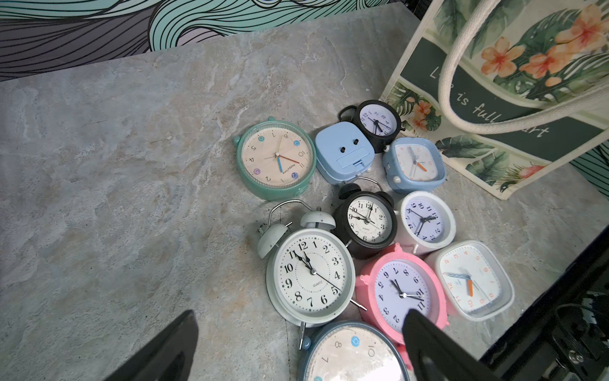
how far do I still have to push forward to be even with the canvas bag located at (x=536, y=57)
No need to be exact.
219mm.
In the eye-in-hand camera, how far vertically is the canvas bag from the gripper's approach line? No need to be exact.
109mm up.
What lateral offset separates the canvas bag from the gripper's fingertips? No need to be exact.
267mm right.
